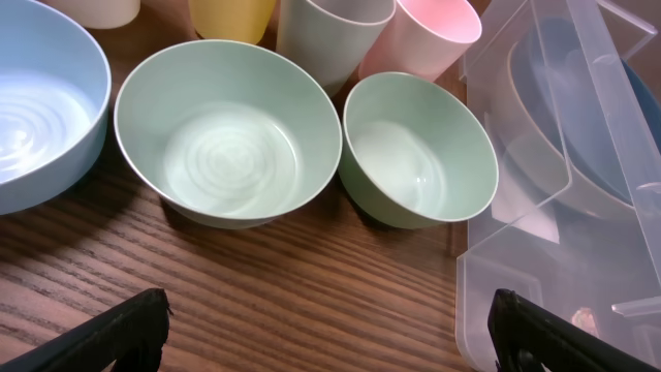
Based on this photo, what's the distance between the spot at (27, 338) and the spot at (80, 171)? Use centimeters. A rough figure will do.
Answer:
8 cm.
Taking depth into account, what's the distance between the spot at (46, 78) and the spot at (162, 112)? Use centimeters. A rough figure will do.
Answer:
7 cm.
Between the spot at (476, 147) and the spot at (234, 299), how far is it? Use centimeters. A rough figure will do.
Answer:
20 cm.
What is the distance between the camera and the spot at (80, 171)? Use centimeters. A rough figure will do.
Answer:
17 cm.
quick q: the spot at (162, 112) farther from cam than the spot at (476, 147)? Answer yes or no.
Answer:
No.
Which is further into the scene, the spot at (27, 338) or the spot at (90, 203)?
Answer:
The spot at (90, 203).
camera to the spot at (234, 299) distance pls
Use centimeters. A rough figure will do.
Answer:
18 cm.
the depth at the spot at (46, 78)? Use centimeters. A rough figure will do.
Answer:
20 cm.
